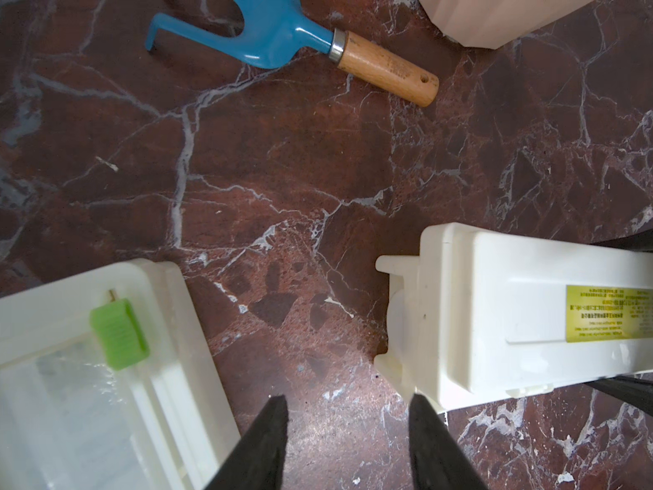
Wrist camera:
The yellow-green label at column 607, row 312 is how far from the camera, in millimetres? I'd estimate 161 mm.
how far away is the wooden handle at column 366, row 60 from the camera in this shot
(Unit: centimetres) That's 19.8 cm.
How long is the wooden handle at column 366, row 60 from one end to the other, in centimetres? It measures roughly 7.7 cm.
